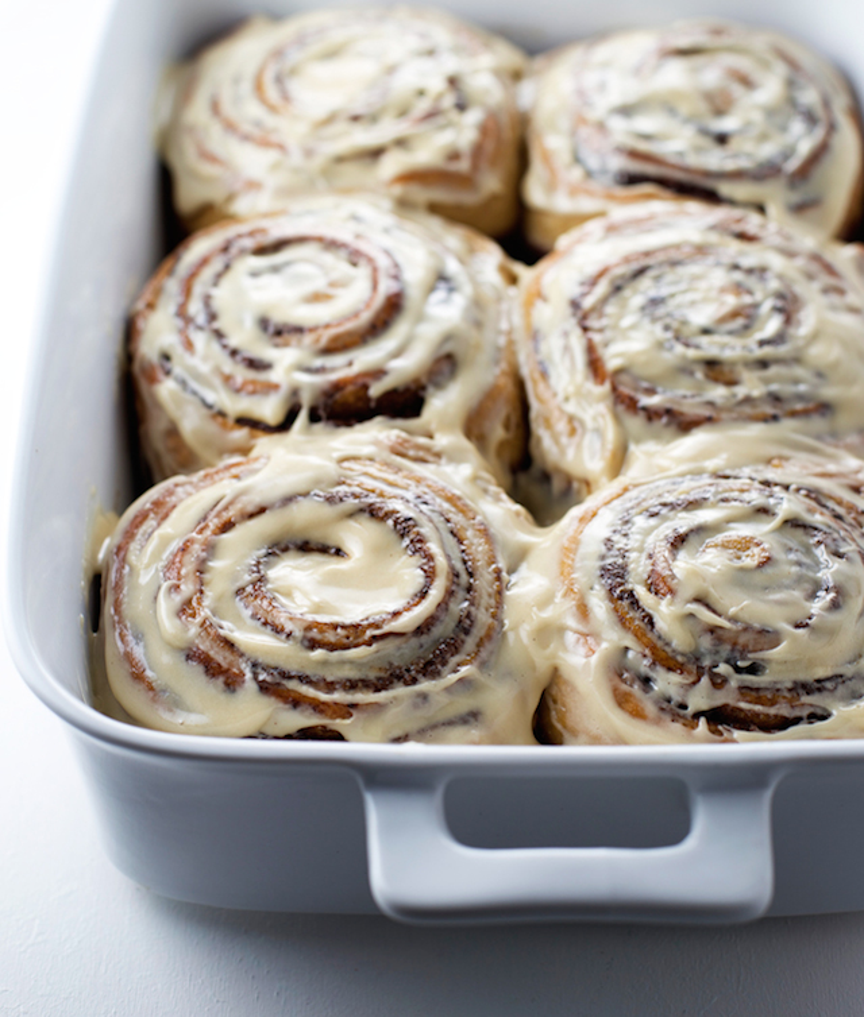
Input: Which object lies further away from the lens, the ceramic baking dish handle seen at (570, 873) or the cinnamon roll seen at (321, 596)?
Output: cinnamon roll
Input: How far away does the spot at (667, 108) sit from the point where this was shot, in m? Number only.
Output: 0.562
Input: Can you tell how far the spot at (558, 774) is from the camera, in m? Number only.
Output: 0.355
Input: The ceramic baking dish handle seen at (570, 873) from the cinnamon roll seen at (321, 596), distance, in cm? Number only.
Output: 10.1
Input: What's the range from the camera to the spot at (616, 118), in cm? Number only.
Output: 55.9
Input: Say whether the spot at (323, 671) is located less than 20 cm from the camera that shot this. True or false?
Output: False.
